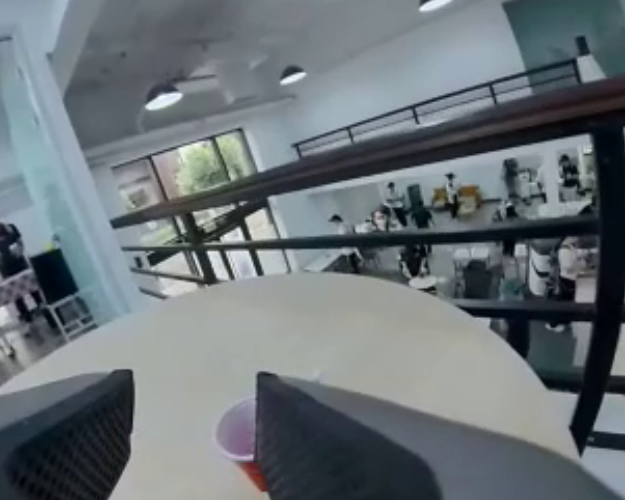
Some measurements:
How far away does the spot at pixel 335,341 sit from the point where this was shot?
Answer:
It's roughly 48.0cm from the lens.
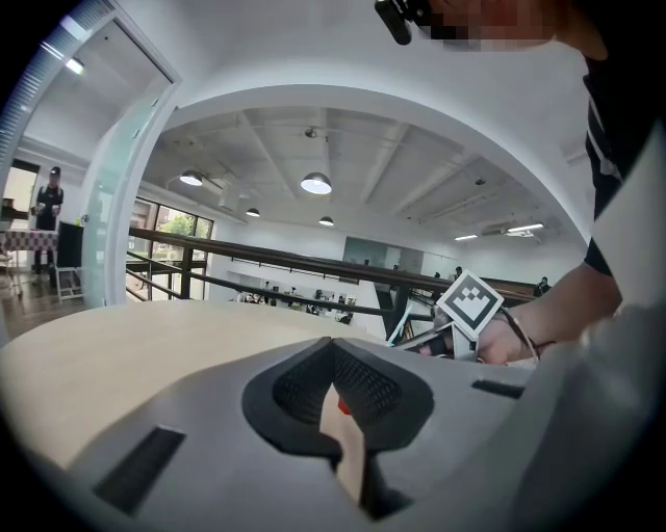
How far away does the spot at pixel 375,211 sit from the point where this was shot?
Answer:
It's roughly 616.8cm from the lens.
